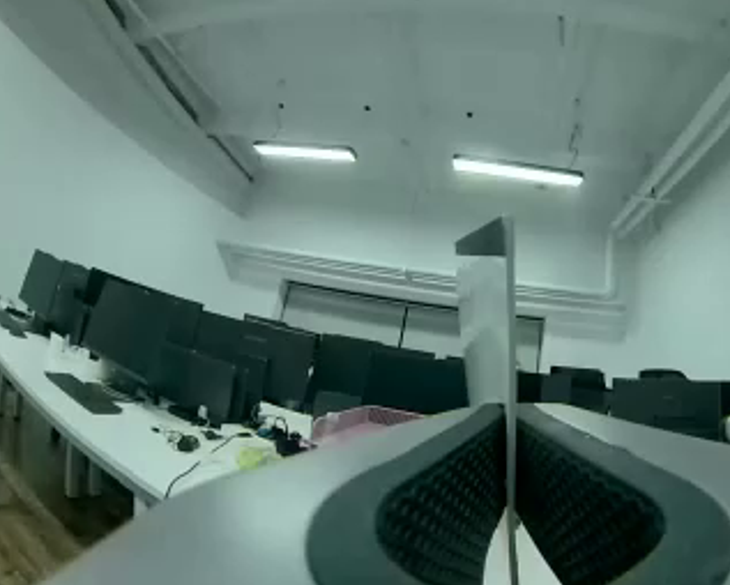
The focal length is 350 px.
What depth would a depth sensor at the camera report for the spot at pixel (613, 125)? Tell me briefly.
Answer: Somewhere near 7 ft.
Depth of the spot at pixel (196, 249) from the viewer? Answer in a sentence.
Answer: I'd say 14 ft.
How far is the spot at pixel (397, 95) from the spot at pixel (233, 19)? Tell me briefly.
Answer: 5 ft
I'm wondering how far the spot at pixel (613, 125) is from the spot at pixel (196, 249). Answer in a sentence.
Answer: The distance is about 15 ft.
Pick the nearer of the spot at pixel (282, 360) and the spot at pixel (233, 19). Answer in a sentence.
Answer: It looks like the spot at pixel (282, 360) is nearer.
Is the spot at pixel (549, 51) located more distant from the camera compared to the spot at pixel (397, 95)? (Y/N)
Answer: N
